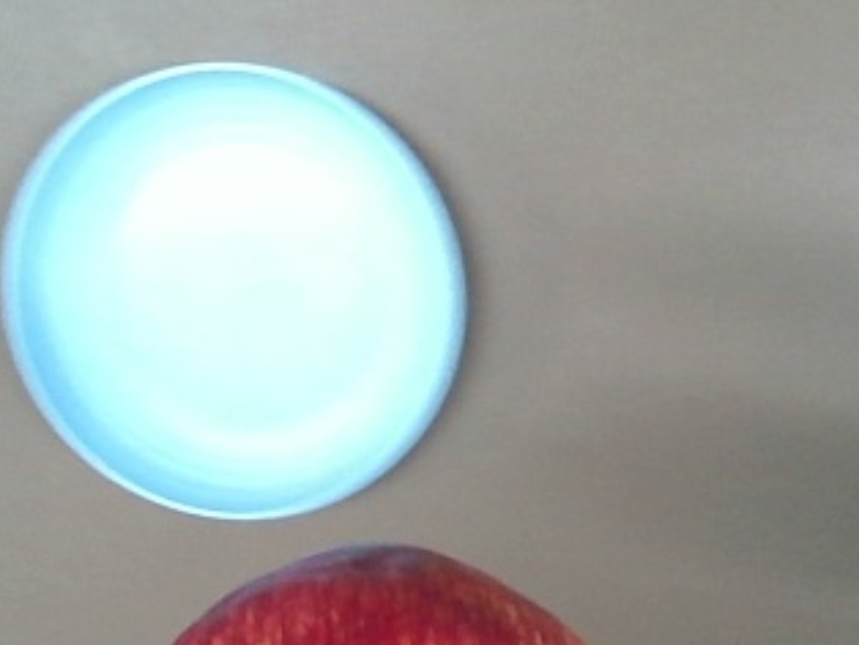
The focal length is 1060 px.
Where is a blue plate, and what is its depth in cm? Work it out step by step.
Location: (236, 271)
Opposite edges: (1, 291), (463, 291)
Span in pixels = 463 - 1 = 462 px
True span ≈ 20.3 cm
Distance = focal length * true span / span in pixels = 1060 * 20.3 / 462 = 46.6 cm
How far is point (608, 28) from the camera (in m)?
0.449
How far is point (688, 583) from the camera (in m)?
0.501
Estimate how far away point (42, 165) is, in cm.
45.3
